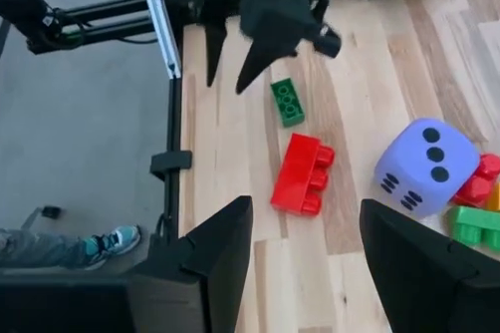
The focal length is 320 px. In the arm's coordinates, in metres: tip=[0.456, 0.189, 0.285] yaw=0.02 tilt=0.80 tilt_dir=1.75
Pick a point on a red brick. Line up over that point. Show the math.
Red brick: at (300, 173)
Spot straight below the gripper: (326, 276)
Error right in the image ≈ -0.024 m
Error up in the image ≈ 0.113 m
Image right, in the arm's axes = (cos(yaw), sin(yaw)) = (cos(0.02), sin(0.02)) = (1.000, 0.020)
Image up, in the arm's axes = (-sin(yaw), cos(yaw)) = (-0.020, 1.000)
Move = error right · image right + error up · image up = -0.024 · (1.000, 0.020) + 0.113 · (-0.020, 1.000) = (-0.026, 0.113) m
New position = tip + move = (0.456, 0.189) + (-0.026, 0.113) = (0.430, 0.302) m
Distance to move = √((-0.026)² + 0.113²) = 0.116 m
Lined up to begin with (within 0.02 m)? 0.116 ≥ 0.02, so no
